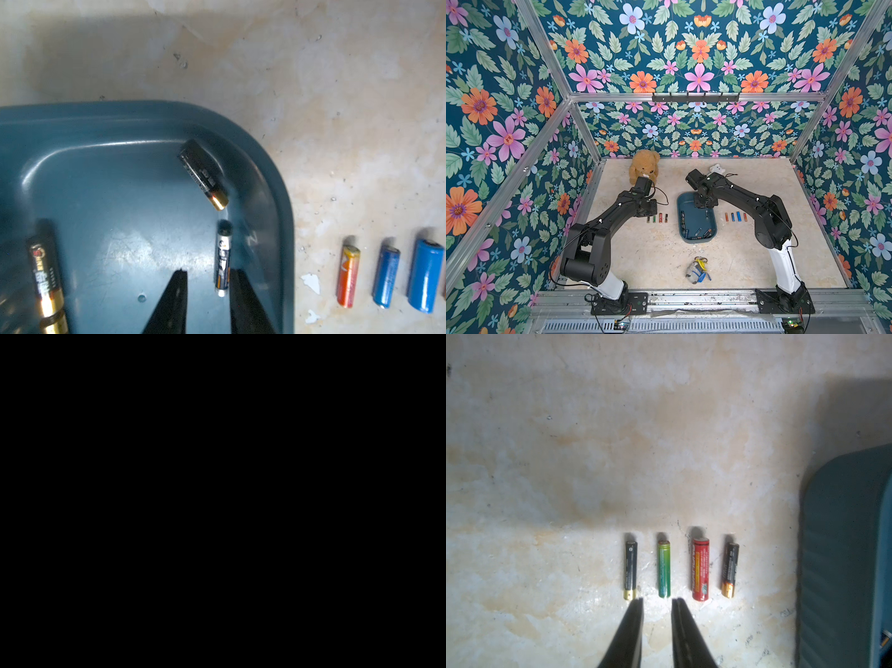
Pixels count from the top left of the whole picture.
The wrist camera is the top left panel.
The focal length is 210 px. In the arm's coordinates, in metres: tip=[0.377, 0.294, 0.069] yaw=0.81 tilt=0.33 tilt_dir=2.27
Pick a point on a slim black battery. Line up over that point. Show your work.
Slim black battery: at (223, 260)
Spot straight below the gripper: (196, 231)
Offset right in the picture ~ 0.018 m
Offset up in the picture ~ -0.020 m
Picture right, in the arm's axes = (cos(yaw), sin(yaw)) = (cos(0.81), sin(0.81)) = (0.689, 0.724)
Picture up, in the arm's axes = (-sin(yaw), cos(yaw)) = (-0.724, 0.689)
Move = offset right * picture right + offset up * picture up = 0.018 * (0.689, 0.724) + (-0.020) * (-0.724, 0.689) = (0.027, -0.001) m
New position = tip + move = (0.377, 0.294) + (0.027, -0.001) = (0.404, 0.293) m
Distance to move = sqrt(0.027**2 + (-0.001)**2) = 0.027 m
Already lined up (within 0.02 m)? 0.027 >= 0.02, so no
